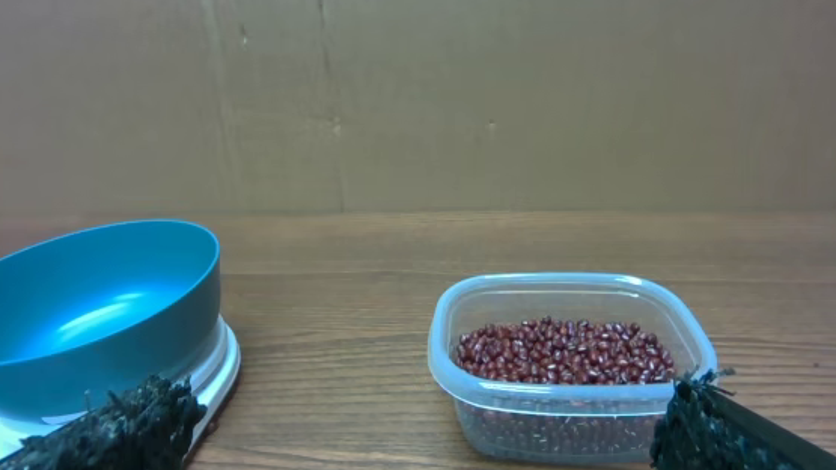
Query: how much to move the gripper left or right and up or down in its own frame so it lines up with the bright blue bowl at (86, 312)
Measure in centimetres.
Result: It's 26.7cm to the left and 14.4cm down.
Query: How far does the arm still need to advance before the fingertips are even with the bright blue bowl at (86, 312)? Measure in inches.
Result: 9.3in forward.
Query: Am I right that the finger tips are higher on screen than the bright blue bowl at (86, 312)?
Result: No.
